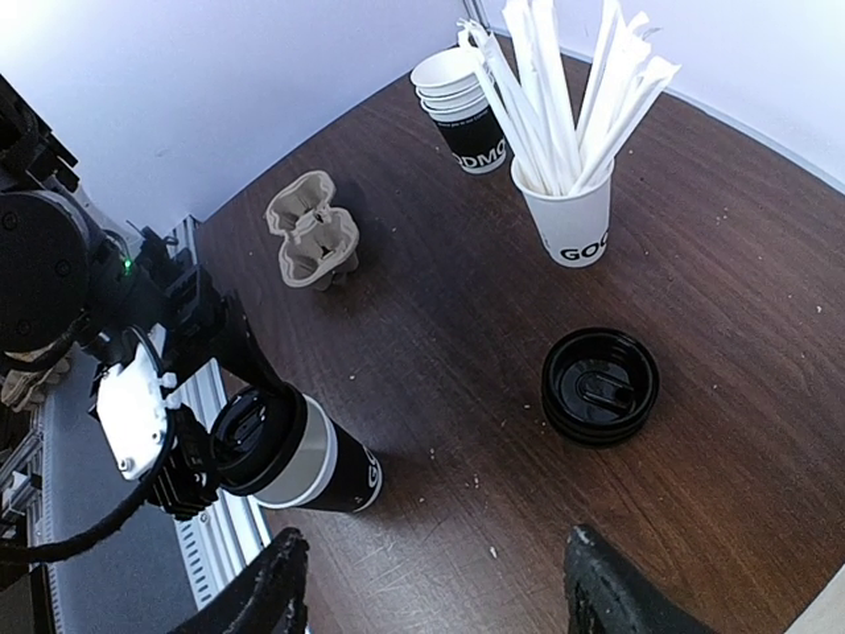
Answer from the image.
Give the two-axis move, ignoring depth, that centers the gripper on the cup at x=573, y=223.
a: left by 11.9 centimeters, then up by 1.2 centimeters
b: right by 11.9 centimeters, then up by 1.2 centimeters
Answer:
b
To get my fingers lined up with the black plastic lid at x=600, y=373, which way and how far do I move sideways?
a: right by 13.1 centimeters
b: left by 13.1 centimeters
Answer:
a
would 60 centimeters of forward travel leave the gripper short of the cup at x=573, y=223
a: No
b: Yes
Answer:
a
Estimate how much forward motion is left before the fingertips draw level with the black plastic lid at x=600, y=373.
a: 43.9 centimeters
b: 22.2 centimeters
c: 86.6 centimeters
Answer:
b
